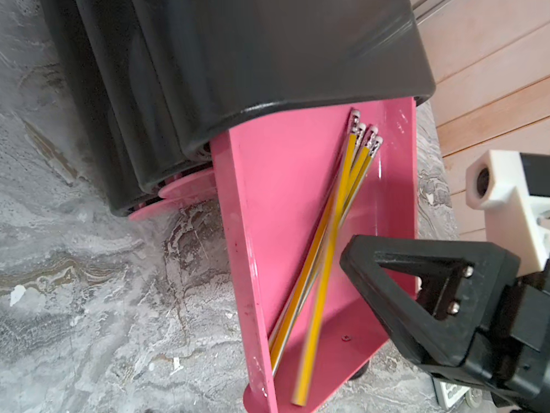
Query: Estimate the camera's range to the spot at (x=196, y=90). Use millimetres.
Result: 161
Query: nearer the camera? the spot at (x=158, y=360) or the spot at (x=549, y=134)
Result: spot at (x=158, y=360)
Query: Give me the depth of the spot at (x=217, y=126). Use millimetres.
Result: 158
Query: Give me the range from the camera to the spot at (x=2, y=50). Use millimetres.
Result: 264
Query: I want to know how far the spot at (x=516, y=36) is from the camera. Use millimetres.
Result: 600
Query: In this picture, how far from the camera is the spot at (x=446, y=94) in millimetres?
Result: 685
